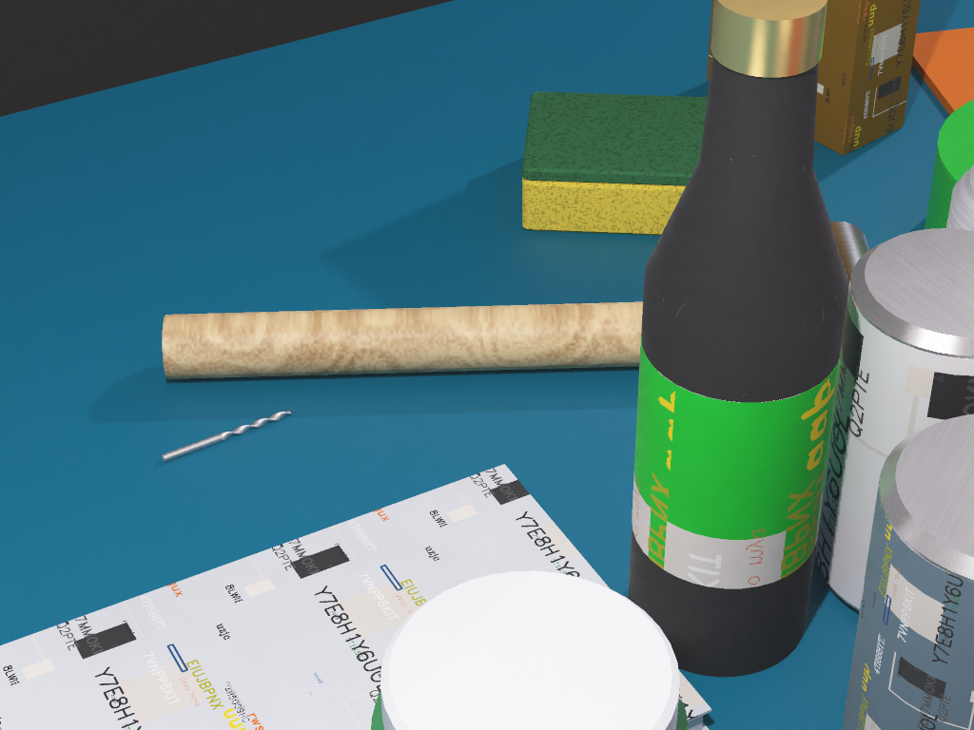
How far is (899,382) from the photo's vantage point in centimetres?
60.5

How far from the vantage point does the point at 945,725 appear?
1.861 feet

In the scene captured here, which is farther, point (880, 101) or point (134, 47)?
point (134, 47)

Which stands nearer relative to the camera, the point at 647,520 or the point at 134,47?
the point at 647,520

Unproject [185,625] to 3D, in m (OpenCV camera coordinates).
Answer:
(-0.099, 0.086, 0.654)

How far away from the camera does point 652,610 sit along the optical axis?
25.45 inches

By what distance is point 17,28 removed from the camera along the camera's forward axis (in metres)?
1.01

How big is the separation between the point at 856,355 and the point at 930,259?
3.9 cm

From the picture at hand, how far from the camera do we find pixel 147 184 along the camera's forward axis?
2.907 feet

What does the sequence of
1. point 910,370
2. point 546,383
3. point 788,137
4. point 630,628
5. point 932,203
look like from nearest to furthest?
point 630,628 < point 788,137 < point 910,370 < point 546,383 < point 932,203

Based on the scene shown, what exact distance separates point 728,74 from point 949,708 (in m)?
0.19

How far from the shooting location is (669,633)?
0.65m

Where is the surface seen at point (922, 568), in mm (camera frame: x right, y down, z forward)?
(119, 56, 543)

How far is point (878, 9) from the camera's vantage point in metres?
0.86

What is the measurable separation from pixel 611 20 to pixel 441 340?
1.000 ft

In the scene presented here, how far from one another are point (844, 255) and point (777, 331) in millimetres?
238

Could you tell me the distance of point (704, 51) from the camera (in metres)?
0.98

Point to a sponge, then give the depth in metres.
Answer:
[608, 161], 0.839 metres
